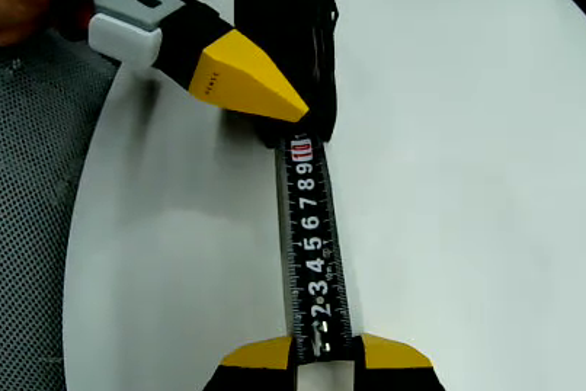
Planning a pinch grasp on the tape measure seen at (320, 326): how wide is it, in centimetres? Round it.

around 2 cm

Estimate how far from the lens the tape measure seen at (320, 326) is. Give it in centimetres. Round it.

around 11 cm

